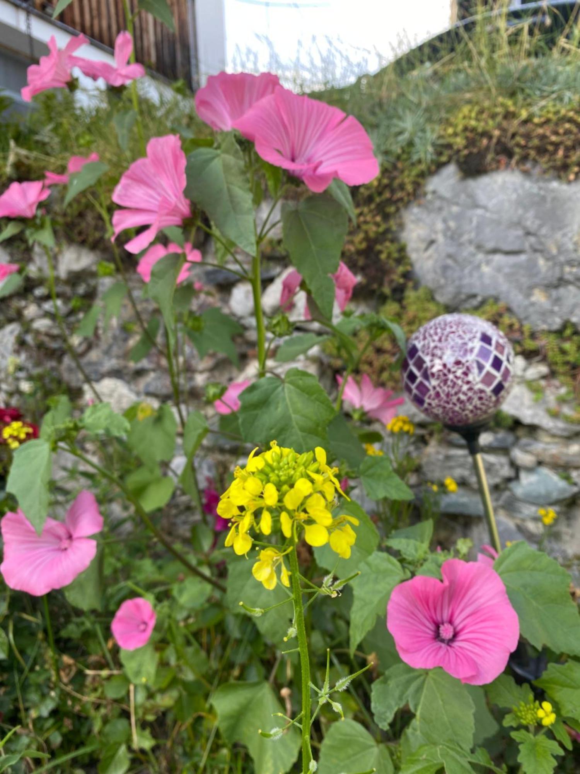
Q: The mosaic garden ball — how wide is it in reality? Tell me briefly.
A: Somewhere near 0.090 m.
Q: How wide does the yellow flower cluster at column 285, row 507 measure? Tell me briefly.
A: Just about 0.054 m.
Q: Report the depth value at the pink flower at column 310, row 140. Tell me briefly.
A: Its depth is about 0.430 m.
Q: What length does the pink flower at column 310, row 140 have? Tell me briefly.
A: 0.091 m, roughly.
Q: What's the physical length of the green leaf at column 316, row 244? Tell me briefly.
A: 0.080 m end to end.
